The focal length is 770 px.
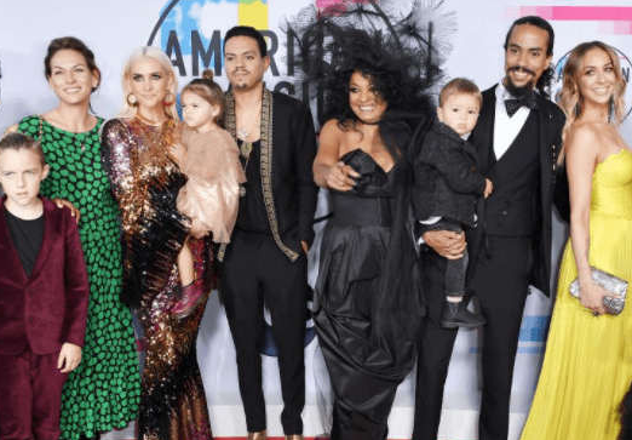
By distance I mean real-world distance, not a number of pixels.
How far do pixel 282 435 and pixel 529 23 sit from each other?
2.57 metres

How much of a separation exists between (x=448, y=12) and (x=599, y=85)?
1097mm

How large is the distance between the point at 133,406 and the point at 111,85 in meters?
1.82

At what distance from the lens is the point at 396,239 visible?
3394mm

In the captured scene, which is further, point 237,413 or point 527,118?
point 237,413

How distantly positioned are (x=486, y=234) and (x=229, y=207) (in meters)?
1.17

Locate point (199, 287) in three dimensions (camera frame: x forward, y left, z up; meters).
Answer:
(3.57, 0.54, -0.32)

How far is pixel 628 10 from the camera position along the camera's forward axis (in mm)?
4256

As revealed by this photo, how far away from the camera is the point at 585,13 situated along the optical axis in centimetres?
428

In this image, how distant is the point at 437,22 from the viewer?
3.72 meters

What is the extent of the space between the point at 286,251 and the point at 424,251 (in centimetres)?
70

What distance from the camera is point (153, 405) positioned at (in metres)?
3.55

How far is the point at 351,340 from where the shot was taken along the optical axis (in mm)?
3428

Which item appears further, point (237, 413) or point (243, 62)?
point (237, 413)

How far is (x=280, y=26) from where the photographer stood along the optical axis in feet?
14.3

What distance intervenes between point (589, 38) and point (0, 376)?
3493mm

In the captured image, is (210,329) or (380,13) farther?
(210,329)

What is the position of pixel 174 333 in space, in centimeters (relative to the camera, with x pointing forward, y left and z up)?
(355, 65, -53)

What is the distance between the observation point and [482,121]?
11.4 ft

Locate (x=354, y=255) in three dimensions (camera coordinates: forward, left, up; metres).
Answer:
(3.42, -0.17, -0.16)

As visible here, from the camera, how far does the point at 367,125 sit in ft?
11.3
